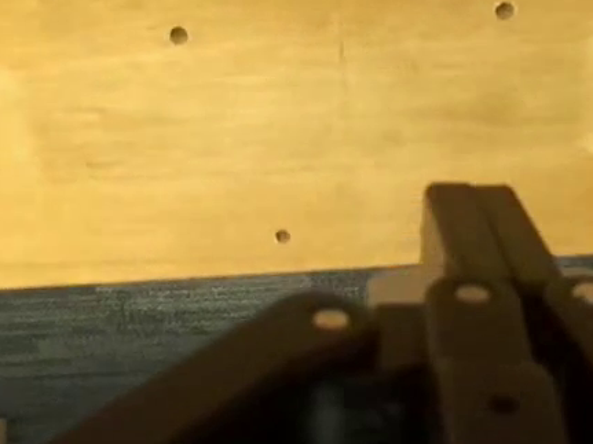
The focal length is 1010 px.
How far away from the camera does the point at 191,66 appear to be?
50.2cm

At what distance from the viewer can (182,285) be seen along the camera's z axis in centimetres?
161.8

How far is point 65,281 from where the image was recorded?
0.59 metres

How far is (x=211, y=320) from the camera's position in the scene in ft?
5.45

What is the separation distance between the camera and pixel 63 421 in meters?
1.81

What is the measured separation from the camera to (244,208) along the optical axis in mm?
552

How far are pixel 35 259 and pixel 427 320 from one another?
0.48 metres

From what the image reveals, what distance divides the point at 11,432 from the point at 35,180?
4.565 feet

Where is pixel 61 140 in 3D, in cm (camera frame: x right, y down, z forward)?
(-12.5, -4.3, 53.1)

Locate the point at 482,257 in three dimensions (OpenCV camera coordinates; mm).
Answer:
(26, 5, 141)

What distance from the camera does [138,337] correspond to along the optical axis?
1.69 meters

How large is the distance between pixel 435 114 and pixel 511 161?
50 mm

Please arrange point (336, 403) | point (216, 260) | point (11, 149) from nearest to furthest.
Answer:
point (336, 403) → point (11, 149) → point (216, 260)

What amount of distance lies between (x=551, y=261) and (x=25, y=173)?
44.3 centimetres

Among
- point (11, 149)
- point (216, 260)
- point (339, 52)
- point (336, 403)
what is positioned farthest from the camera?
point (216, 260)

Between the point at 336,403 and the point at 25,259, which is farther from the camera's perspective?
the point at 25,259

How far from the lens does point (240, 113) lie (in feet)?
1.70

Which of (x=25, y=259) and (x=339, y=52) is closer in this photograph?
(x=339, y=52)

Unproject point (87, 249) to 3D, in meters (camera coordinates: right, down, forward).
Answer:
(-0.119, 0.015, 0.573)

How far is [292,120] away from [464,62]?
92 mm

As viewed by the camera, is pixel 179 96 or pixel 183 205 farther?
pixel 183 205

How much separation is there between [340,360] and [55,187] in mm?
455

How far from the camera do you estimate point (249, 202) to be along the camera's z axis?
0.55 meters
